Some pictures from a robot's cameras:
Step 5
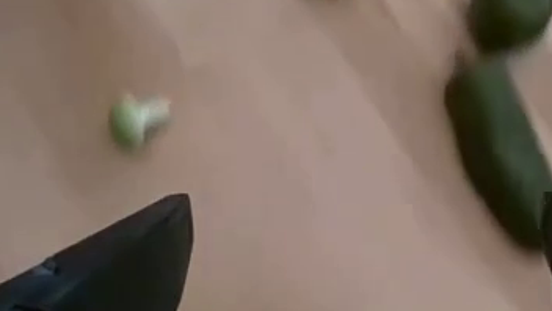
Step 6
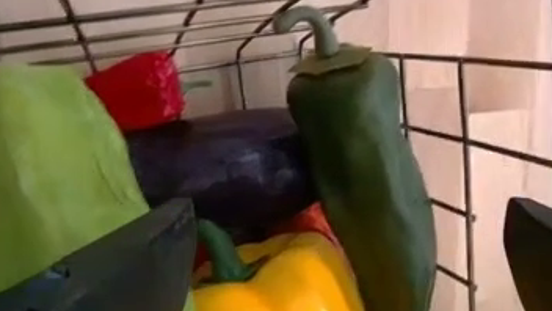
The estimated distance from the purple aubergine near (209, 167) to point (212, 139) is 0.4 inches.
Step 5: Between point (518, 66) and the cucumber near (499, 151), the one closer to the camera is the cucumber near (499, 151).
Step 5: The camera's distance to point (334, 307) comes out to 11.6 inches.
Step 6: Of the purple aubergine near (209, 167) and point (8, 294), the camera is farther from the purple aubergine near (209, 167).
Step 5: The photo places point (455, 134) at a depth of 13.0 inches.
